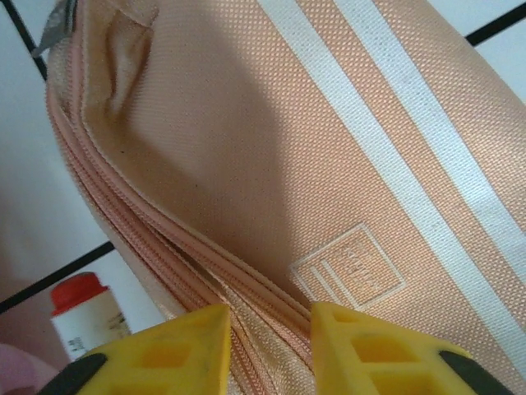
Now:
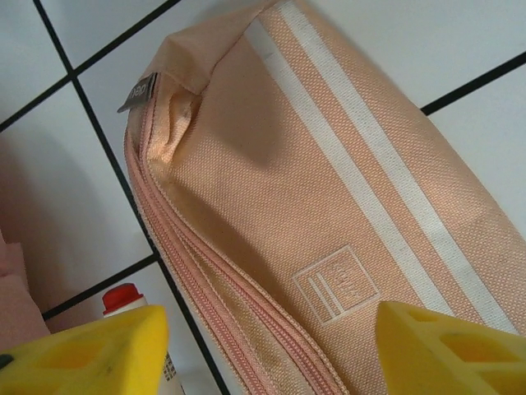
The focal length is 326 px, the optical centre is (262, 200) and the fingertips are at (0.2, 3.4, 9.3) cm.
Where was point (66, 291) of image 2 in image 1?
[15, 283]
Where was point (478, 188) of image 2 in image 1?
out of view
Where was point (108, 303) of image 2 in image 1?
[59, 300]
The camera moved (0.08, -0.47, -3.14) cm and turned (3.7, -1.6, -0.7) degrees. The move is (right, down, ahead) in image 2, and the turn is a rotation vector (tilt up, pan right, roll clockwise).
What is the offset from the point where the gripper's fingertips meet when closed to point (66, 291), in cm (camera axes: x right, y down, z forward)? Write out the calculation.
Same point in image 1: (15, 283)
Lens distortion: small
With the camera's turn undone = (15, 283) rotated by (-3.7, 1.6, 0.7) degrees = (24, 301)
Disparity in x = 24 - 66 = -42 px
Pixels from centre = 24 - 262 = -238 px
Depth = (focal length * move right - pixels from centre * move ahead) / disparity = (326 * 0.08 - (-238) * (-3.14)) / (-42) = (26.08 - 747.32) / (-42) = -721.24 / (-42) = 17.2 cm
Right of the camera: about -10.5 cm
Down from the camera: about 4.8 cm
Offset = (right, down, depth) - fingertips = (-10.5, 4.8, 17.2) - (0.2, 3.4, 9.3) = (-10.7, 1.4, 7.9) cm
Between the fingers? no
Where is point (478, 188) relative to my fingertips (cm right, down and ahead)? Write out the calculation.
Same point in image 1: out of view, so can't triangulate
Depth by eye: about 12.3 cm
Right of the camera: about 8.3 cm
Down from the camera: about -0.5 cm
Offset = (right, down, depth) - fingertips = (8.3, -0.5, 12.3) - (0.2, 3.4, 9.3) = (8.1, -3.9, 3.0) cm
Between the fingers? no
